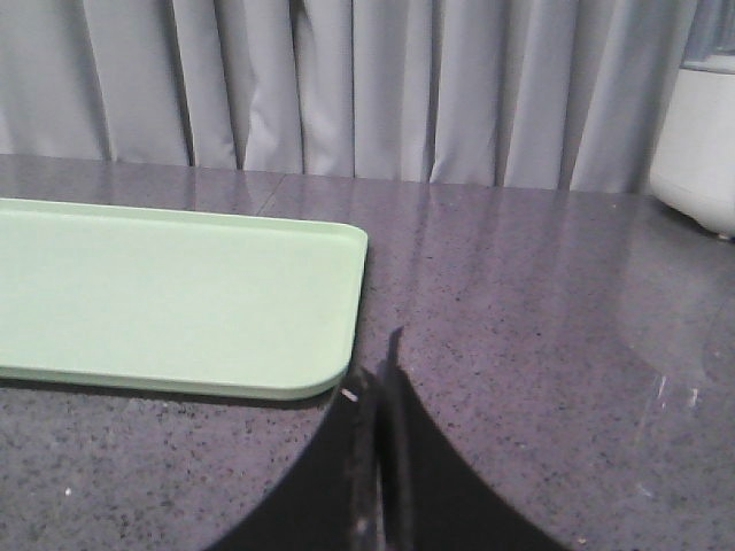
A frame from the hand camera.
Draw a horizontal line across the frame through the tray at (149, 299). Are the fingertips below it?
Yes.

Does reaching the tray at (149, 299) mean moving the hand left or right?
In the photo, the tray at (149, 299) is found to the left of the gripper.

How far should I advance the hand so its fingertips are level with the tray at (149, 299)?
The along-axis distance from the fingertips to the tray at (149, 299) works out to 254 millimeters.

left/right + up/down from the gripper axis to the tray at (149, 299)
The alignment correction needed for the tray at (149, 299) in the gripper's own frame is 151 millimeters left and 88 millimeters down.

